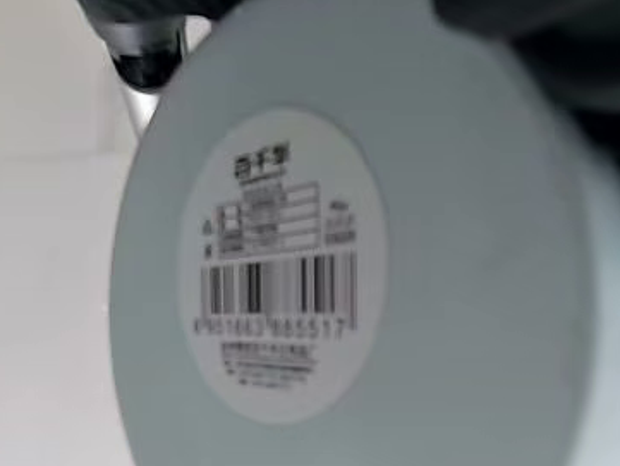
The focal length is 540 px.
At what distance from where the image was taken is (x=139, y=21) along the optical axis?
93mm

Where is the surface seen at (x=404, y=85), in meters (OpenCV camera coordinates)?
(0.010, -0.016, 0.061)

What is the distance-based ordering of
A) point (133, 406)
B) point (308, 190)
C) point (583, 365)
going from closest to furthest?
point (583, 365) → point (308, 190) → point (133, 406)

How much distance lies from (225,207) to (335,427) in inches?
1.35

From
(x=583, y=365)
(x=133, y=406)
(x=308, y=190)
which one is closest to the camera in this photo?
(x=583, y=365)

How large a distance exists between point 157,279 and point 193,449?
0.028 m

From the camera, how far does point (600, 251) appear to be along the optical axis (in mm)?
49

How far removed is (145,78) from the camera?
0.346 feet

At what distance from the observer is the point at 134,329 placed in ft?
0.301

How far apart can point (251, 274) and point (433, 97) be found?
32 mm

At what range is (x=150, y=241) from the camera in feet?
0.297

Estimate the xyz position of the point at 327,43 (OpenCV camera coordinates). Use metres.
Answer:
(0.002, -0.022, 0.068)

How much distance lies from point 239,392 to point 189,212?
0.028 m

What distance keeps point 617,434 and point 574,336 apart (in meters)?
0.016

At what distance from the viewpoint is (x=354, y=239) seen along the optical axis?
6.3 cm

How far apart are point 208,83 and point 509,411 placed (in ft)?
0.201

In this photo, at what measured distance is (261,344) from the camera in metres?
0.071

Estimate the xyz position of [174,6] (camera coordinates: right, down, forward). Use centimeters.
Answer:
(-1.9, -3.2, 8.8)

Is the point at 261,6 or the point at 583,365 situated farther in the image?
the point at 261,6

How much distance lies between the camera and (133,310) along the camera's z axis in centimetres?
9.3

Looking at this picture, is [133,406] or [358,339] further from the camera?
[133,406]

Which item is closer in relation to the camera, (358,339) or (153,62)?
(358,339)

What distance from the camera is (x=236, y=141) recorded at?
0.077m
